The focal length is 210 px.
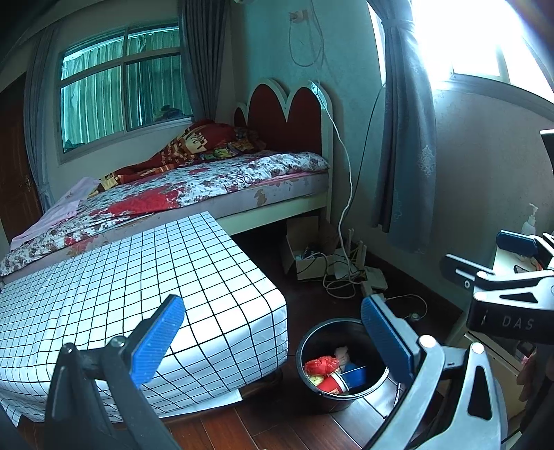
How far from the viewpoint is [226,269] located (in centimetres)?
43.9

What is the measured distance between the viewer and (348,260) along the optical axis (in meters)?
1.016

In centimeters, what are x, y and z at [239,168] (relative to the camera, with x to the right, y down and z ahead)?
(-14.0, -30.8, 92.9)

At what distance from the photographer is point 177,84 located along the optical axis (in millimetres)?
1705

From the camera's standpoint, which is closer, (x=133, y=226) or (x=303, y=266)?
(x=133, y=226)

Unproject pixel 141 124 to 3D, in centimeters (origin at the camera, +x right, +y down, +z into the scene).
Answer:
(-134.5, -117.1, 168.7)

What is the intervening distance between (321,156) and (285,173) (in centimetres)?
27.0

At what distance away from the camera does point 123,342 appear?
67mm

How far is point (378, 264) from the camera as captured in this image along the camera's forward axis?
1.000 metres

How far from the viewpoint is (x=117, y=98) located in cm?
138.2

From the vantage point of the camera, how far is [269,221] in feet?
3.374

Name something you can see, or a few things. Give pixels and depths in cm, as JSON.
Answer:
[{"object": "bed", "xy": [208, 183], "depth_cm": 82.6}, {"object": "white grid cloth", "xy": [139, 277], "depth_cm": 43.4}, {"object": "crumpled red bag", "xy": [320, 365], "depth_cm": 46.6}, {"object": "red paper cup", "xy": [332, 383], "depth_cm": 43.2}, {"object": "black bin", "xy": [332, 332], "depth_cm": 53.6}, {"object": "blue cup", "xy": [355, 376], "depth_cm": 44.1}]

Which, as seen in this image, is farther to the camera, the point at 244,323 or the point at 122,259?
the point at 122,259

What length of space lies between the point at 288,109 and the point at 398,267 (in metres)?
1.136

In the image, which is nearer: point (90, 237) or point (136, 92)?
point (90, 237)

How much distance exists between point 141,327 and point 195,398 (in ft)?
1.466

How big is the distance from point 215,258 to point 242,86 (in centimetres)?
197.6

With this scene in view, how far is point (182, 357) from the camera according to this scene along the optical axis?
0.915ft
